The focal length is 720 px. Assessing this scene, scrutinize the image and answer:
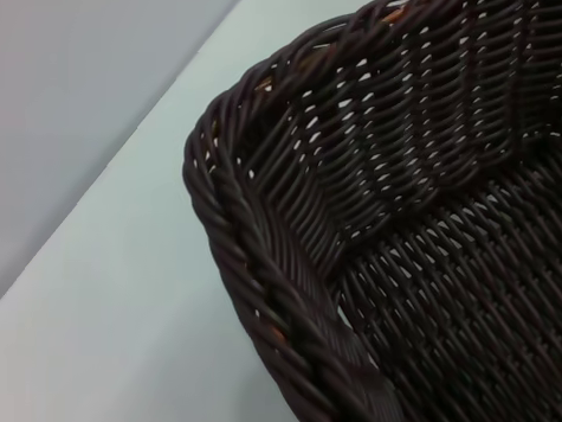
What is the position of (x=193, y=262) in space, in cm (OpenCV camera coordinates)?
(-5.3, 3.1, 43.4)

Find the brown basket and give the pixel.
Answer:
(441,256)

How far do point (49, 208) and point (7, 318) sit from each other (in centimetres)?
7.2

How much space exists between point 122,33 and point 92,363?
0.200 meters

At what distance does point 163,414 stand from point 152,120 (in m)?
0.198

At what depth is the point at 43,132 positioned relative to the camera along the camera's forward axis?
1.367 feet

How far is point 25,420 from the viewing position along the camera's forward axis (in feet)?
1.373

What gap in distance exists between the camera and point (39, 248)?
46.4 centimetres

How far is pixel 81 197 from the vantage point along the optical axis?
477 mm

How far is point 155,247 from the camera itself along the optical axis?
1.448ft

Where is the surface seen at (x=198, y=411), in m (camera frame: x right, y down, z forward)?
(-0.046, 0.110, 0.400)

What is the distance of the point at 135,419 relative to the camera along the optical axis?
40.7cm

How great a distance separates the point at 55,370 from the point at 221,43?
24.9 cm

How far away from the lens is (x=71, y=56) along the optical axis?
40.9 cm

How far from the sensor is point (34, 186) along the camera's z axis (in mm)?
431
